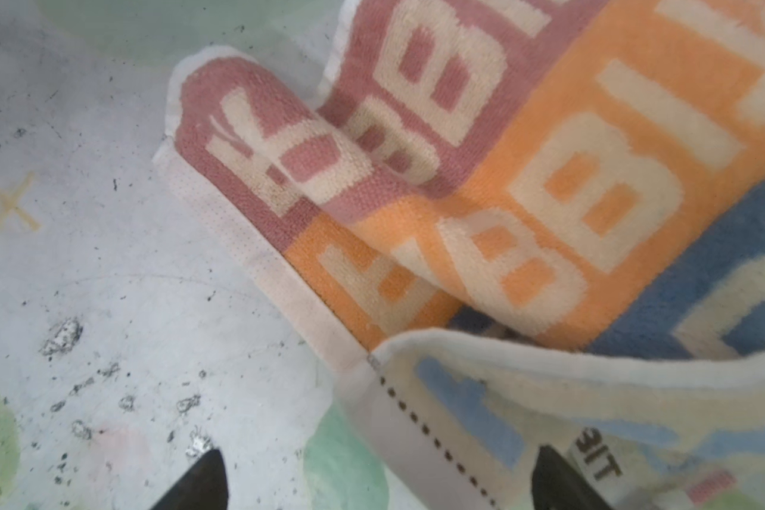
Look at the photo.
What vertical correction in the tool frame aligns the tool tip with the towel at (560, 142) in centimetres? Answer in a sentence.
Go 5.7 centimetres up.
